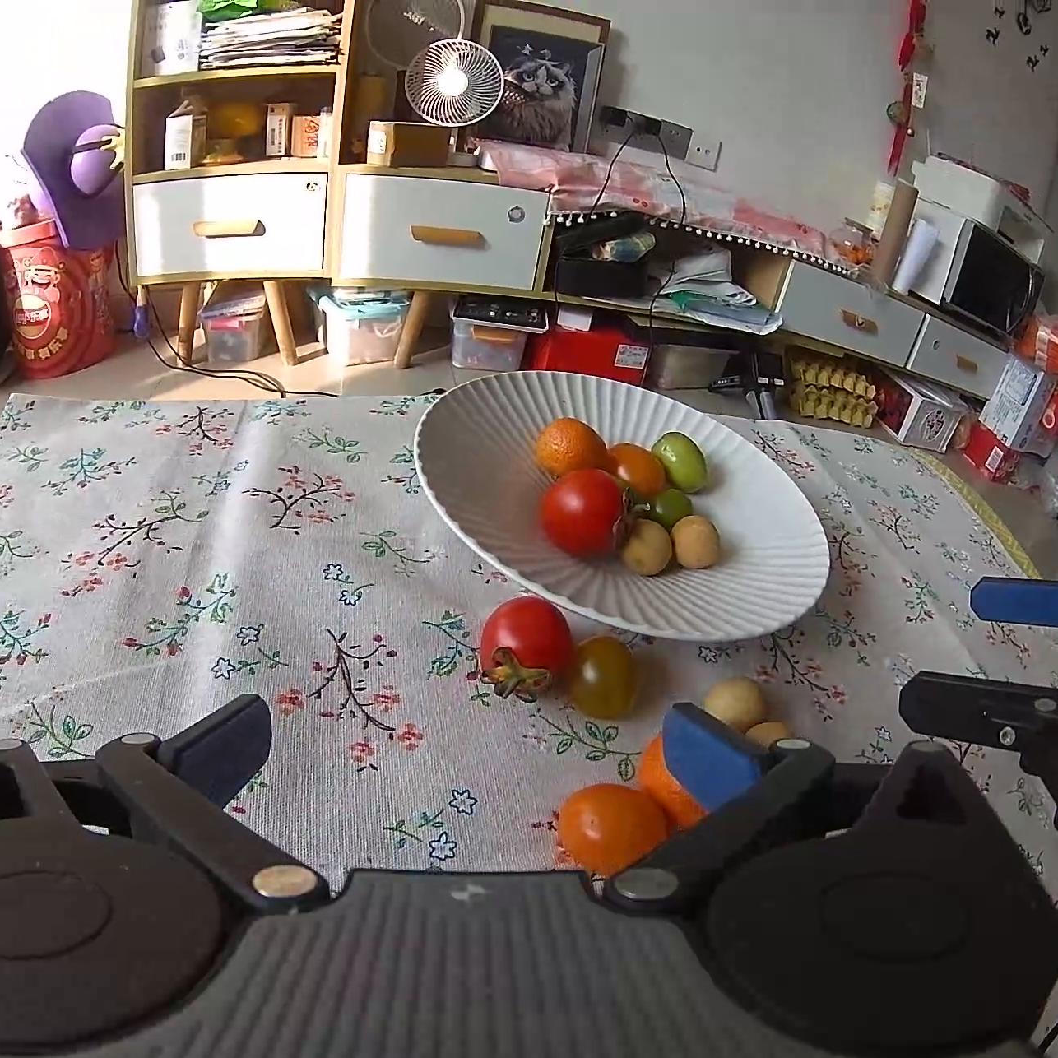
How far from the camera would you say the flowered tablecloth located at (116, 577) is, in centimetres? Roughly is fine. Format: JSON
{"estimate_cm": 24}

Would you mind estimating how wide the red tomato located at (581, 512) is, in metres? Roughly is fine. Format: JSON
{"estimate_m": 0.04}

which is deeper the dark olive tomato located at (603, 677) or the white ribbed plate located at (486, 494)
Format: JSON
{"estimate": "white ribbed plate"}

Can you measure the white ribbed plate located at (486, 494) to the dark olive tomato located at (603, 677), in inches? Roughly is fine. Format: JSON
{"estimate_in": 4}

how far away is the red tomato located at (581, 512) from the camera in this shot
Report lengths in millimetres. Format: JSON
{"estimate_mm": 255}

